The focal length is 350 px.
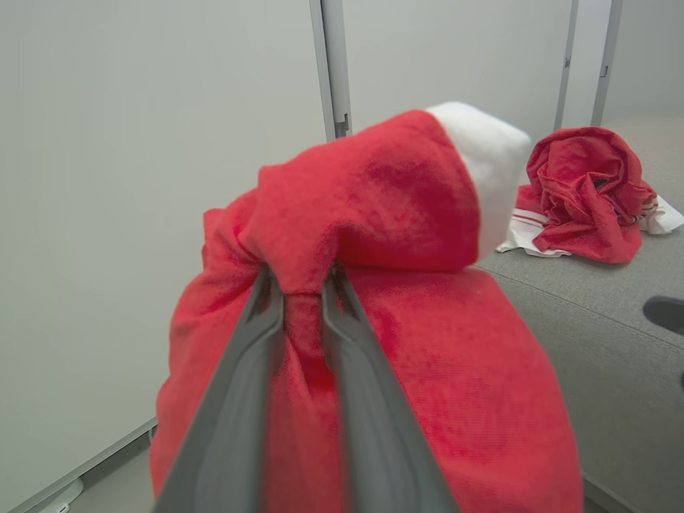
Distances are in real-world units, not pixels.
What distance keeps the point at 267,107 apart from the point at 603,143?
502 millimetres

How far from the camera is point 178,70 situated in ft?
1.62

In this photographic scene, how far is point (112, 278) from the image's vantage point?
524mm

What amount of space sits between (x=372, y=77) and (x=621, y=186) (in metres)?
0.52

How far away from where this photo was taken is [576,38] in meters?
1.32

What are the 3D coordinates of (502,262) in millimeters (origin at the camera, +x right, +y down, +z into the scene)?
(216, 8, 490)

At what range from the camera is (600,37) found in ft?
4.16

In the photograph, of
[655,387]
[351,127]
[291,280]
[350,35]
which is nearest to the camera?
[291,280]

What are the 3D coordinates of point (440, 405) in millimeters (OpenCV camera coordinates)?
(24, 36, 88)

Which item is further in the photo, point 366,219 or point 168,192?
point 168,192

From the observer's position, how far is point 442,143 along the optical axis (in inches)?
3.65

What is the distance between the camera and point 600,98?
1.35m

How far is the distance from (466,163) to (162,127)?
1.768 ft

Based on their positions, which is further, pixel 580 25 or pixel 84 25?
pixel 580 25

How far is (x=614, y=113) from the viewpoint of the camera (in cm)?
134.4

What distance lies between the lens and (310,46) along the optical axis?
63.2 centimetres

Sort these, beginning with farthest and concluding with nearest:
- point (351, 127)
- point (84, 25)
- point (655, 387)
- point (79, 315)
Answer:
point (351, 127), point (79, 315), point (84, 25), point (655, 387)

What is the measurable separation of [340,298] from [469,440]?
0.04m

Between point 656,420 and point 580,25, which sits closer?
point 656,420

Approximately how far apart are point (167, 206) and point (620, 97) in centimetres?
159.1

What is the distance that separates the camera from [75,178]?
1.467 ft

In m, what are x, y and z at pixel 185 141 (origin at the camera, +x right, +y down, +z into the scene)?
(-0.249, -0.185, 0.535)

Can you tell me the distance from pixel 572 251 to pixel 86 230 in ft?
2.15
